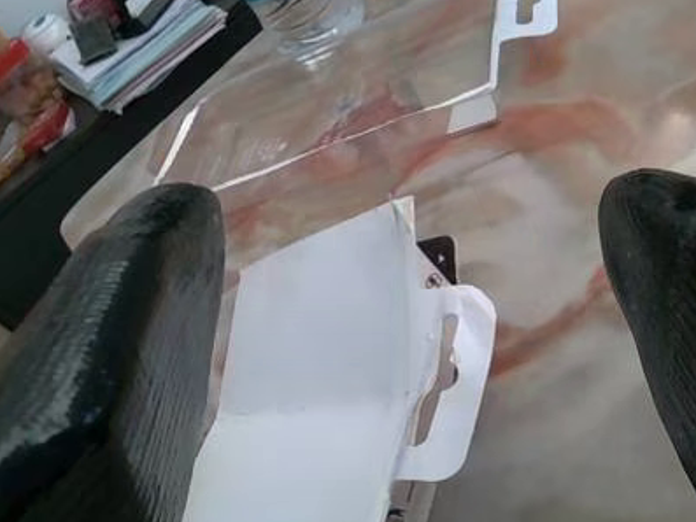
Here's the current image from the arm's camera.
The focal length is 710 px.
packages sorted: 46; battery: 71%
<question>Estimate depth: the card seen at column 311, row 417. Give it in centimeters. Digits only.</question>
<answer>19.9</answer>
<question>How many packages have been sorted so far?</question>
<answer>So far, 46 packages have been sorted.</answer>
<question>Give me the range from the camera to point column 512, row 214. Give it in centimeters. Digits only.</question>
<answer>21.4</answer>
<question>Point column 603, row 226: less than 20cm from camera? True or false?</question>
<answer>True.</answer>
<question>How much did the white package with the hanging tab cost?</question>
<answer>Can't tell from the photo.</answer>
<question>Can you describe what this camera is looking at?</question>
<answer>Two dark, ridged gripper fingers reach in from the left and right over a surface with a cream and reddish marbled pattern. Between them is a white package with a hanging tab, and a clear plastic piece with a white edge lies further back. A stack of papers and some other items sit on a dark surface at the upper left.</answer>
